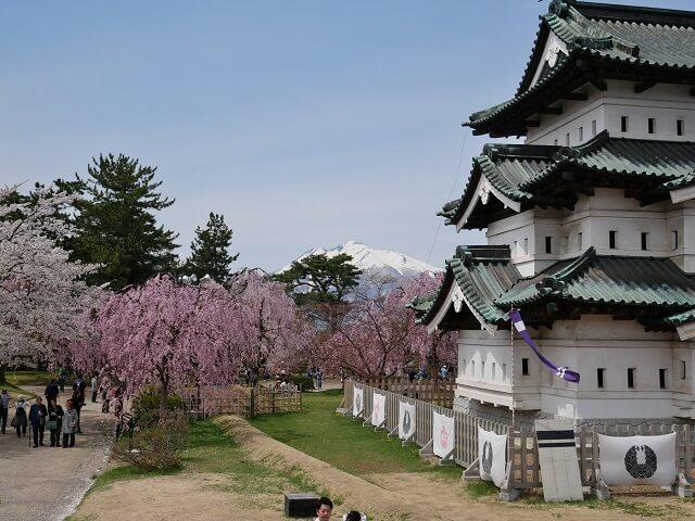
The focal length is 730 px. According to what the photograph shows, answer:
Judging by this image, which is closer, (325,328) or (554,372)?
(554,372)

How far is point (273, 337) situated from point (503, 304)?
28.9 m

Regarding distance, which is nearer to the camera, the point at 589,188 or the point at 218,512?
the point at 218,512

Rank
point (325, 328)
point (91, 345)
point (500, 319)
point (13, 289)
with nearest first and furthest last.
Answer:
point (500, 319) → point (13, 289) → point (91, 345) → point (325, 328)

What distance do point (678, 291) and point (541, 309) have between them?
11.3ft

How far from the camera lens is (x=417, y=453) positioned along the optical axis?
21.6m

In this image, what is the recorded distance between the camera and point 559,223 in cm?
2108

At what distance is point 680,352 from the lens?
19.0 meters

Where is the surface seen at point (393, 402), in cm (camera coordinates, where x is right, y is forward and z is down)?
(162, 2575, 498)

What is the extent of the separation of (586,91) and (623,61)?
1.96 metres

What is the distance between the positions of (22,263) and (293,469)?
15.6 m

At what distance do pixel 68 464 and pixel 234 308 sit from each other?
1172 cm

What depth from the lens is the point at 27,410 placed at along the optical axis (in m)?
34.2

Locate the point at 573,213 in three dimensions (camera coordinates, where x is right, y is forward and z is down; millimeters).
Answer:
(6316, 20453, -1318)

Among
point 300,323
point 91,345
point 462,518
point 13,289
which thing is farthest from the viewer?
point 300,323

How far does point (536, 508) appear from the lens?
571 inches

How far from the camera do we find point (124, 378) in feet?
87.1

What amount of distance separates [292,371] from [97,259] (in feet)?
62.2

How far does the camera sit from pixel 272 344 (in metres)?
45.9

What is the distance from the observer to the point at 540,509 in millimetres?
14422

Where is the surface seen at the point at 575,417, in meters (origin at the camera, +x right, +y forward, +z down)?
(5.74, 18.50, 3.96)

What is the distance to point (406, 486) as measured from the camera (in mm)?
17250
